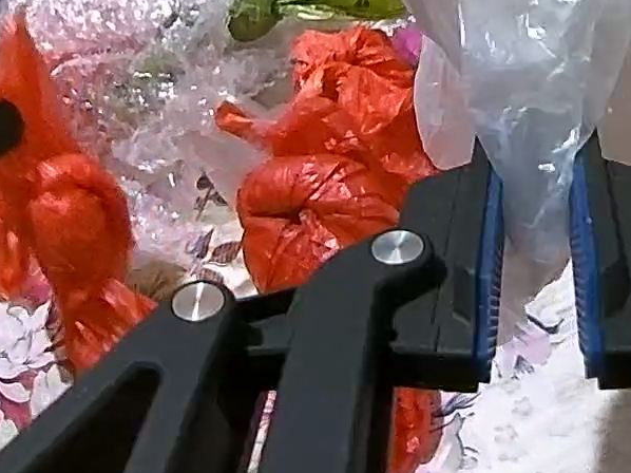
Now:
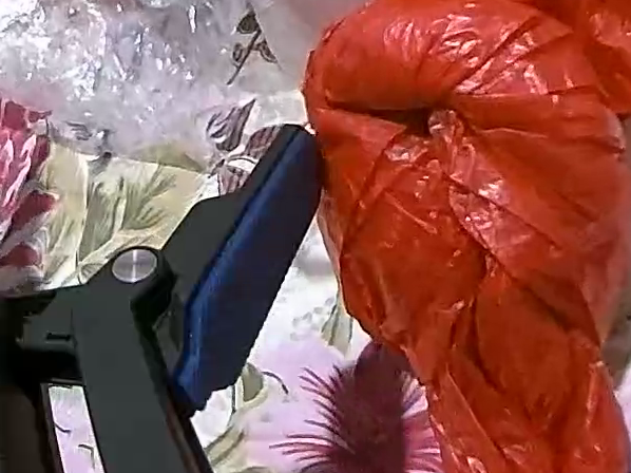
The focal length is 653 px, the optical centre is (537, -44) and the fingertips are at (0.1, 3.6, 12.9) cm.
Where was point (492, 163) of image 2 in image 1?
[329, 231]
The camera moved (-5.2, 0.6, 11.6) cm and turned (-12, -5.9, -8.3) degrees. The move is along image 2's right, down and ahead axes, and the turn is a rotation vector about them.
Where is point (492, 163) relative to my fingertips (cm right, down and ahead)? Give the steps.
Match in image 1: (329, 231)
Lens distortion: too large to triangulate
Estimated depth ~ 10.1 cm
Right of the camera = (x - centre x) * depth / focal length = (492 - 537) * 10.1 / 653 = -0.7 cm
Down from the camera = (y - centre y) * depth / focal length = (163 - (-44)) * 10.1 / 653 = 3.2 cm
From the fingertips = (right, down, depth) - fingertips = (-0.7, 3.2, 10.1) - (0.1, 3.6, 12.9) = (-0.8, -0.4, -2.8) cm
Between the fingers? maybe
